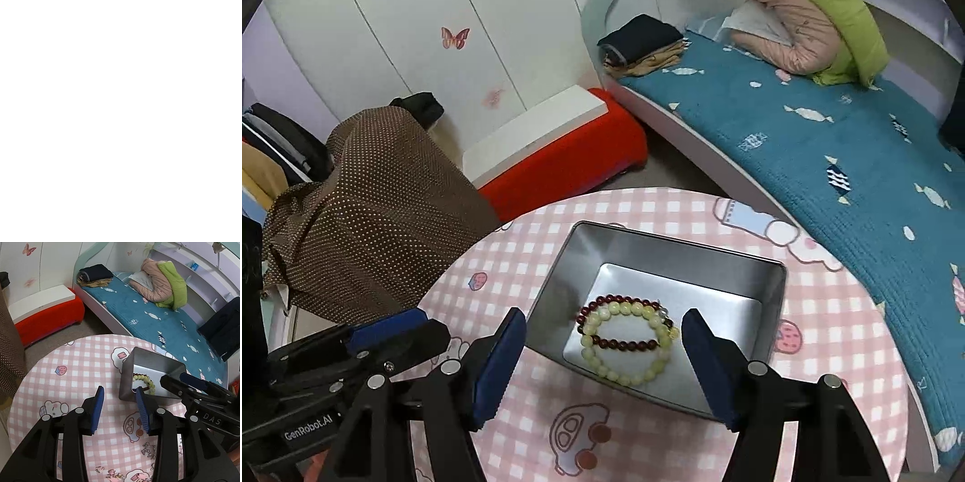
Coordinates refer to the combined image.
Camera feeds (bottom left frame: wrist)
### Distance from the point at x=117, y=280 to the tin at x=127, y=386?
Around 1.398 meters.

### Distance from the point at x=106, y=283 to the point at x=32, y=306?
Around 0.756 meters.

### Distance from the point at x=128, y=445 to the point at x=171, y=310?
Around 1.421 meters.

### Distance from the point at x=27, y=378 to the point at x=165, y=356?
Around 0.305 meters.

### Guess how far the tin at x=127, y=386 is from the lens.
Around 0.195 meters.

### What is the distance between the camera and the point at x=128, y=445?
Around 0.184 meters.

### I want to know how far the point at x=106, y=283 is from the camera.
Around 0.960 meters.

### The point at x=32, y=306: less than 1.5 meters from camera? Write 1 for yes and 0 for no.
1

